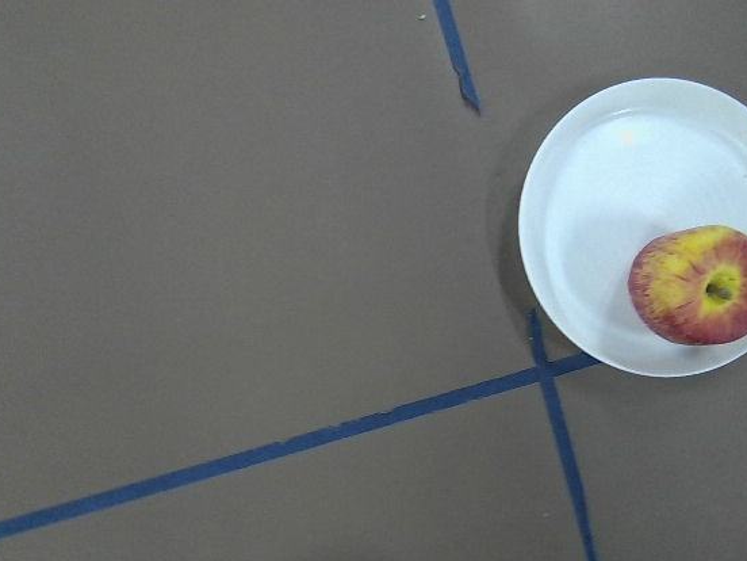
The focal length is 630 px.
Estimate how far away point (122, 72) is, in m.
0.386
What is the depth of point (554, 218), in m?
0.394
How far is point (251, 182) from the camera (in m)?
0.388
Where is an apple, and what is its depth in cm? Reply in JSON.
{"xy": [700, 281], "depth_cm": 34.7}
